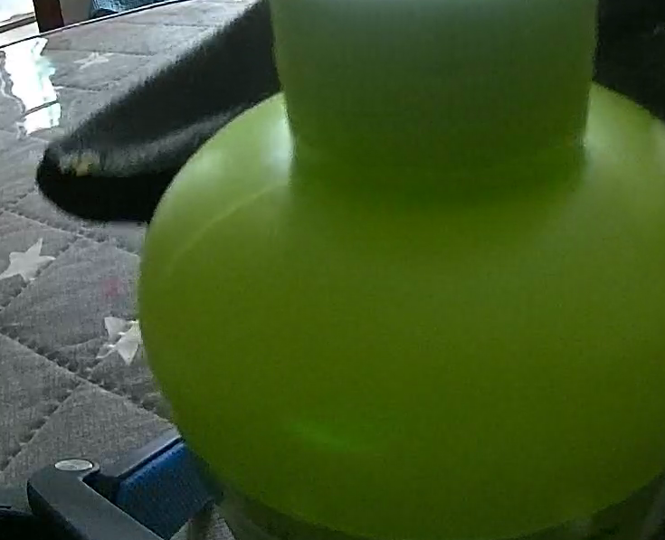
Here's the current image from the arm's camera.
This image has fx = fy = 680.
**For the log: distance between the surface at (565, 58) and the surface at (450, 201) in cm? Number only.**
1.7

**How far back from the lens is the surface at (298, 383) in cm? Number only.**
6.3

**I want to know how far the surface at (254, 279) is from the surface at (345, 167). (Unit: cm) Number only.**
1.4

